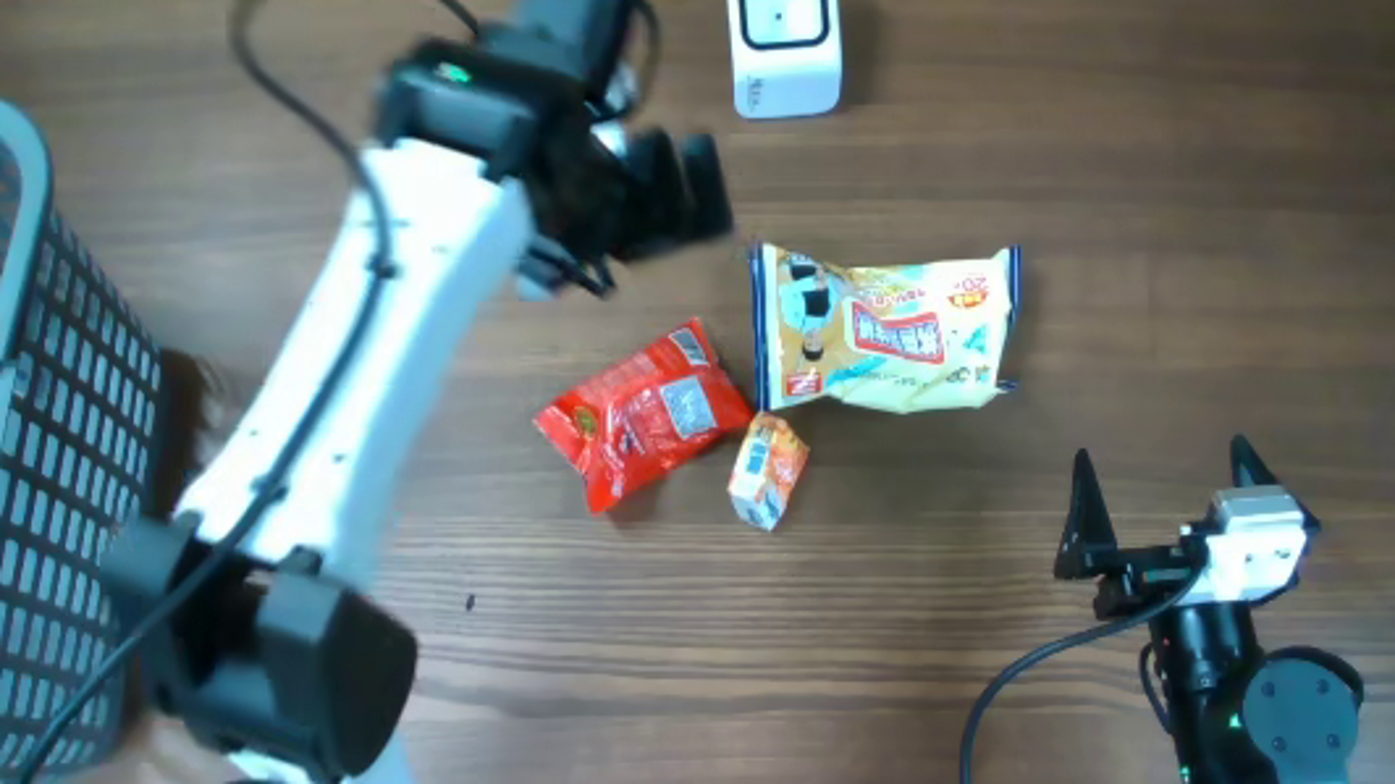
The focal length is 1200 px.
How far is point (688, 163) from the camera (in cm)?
68.9
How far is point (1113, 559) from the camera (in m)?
0.691
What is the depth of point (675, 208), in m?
0.661
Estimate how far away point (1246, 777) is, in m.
0.614
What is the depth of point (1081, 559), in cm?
69.1
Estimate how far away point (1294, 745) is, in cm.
58.3
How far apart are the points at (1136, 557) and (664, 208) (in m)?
0.334
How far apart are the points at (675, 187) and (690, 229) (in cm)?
2.4
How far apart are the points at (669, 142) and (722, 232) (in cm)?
5.7
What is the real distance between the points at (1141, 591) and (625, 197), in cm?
36.5
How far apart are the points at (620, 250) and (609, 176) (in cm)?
5.4
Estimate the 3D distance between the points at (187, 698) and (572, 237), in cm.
29.4
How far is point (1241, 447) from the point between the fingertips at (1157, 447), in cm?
4.9
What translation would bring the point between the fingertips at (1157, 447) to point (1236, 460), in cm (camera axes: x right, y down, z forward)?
4.9, 0.8, -0.1
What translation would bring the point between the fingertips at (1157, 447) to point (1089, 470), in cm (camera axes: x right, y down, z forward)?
-4.9, 1.4, -2.0
